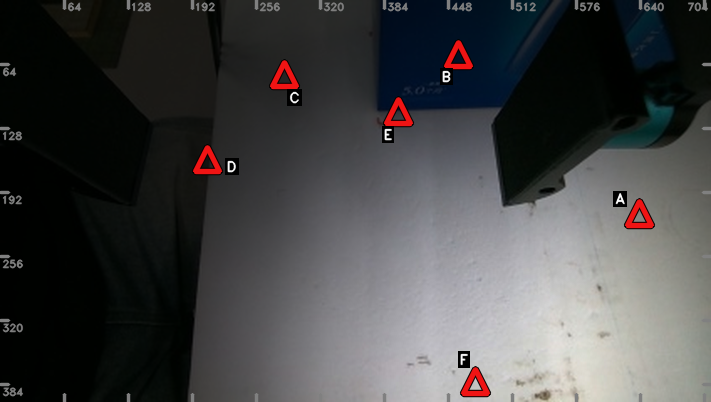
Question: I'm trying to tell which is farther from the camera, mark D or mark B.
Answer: Comparing mark B and mark D, the more distant object is mark D.

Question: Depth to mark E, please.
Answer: Mark E appears at a camera distance of 0.313 m.

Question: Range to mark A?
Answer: As far as I can tell, mark A is 0.277 m from the camera.

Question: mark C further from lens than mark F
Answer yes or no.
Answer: Yes

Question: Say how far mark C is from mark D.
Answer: The real-world distance between mark C and mark D is approximately 0.125 m.

